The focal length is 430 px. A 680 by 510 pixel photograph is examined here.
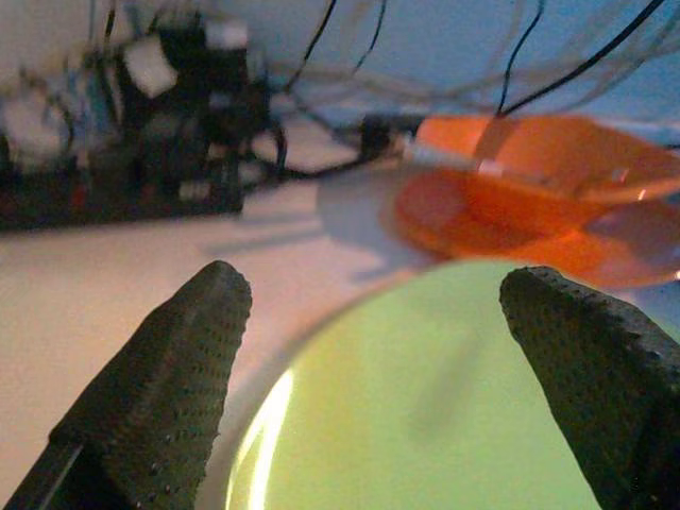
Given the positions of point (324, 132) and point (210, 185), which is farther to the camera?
point (324, 132)

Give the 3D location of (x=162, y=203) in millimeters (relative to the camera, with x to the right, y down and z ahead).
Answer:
(-146, -43, 351)

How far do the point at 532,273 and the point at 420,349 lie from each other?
0.414 ft

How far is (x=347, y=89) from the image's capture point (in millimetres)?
552

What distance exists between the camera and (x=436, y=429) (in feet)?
0.585

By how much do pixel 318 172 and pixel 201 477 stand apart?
36.7 cm

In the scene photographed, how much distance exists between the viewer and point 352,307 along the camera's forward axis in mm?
254

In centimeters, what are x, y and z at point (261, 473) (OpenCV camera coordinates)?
(-2.7, 7.5, 14.9)

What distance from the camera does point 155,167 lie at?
35.0 cm

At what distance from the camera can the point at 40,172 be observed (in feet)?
1.144

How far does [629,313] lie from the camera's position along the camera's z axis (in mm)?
70

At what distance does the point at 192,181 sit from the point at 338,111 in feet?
0.874

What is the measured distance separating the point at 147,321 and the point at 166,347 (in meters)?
0.011

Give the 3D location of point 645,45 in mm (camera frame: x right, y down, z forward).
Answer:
(314, -218, 442)

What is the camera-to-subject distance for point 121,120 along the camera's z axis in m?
0.530

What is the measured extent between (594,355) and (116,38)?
1.921 ft

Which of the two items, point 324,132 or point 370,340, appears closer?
point 370,340

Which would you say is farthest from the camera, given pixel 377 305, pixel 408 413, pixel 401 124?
pixel 401 124

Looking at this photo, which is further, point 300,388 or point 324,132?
point 324,132

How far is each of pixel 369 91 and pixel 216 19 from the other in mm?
210

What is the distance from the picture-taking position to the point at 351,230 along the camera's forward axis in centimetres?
33.6

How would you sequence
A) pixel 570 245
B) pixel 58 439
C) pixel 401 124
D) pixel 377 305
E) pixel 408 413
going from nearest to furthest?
pixel 58 439 < pixel 408 413 < pixel 377 305 < pixel 570 245 < pixel 401 124

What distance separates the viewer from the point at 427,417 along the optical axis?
0.183 meters
